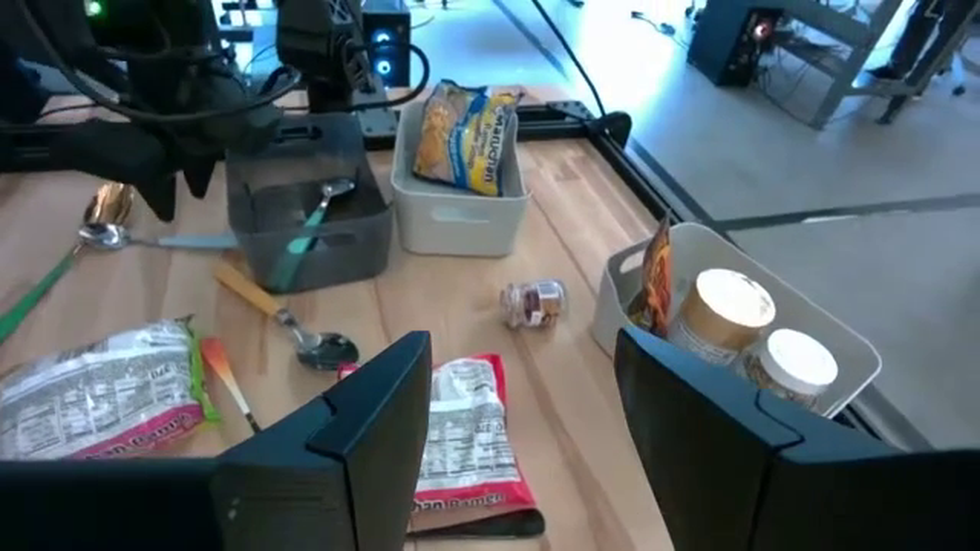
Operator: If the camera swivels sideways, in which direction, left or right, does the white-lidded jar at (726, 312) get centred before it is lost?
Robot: right
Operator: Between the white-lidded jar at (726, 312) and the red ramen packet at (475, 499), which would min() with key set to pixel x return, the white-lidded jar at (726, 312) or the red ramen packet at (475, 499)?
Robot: the red ramen packet
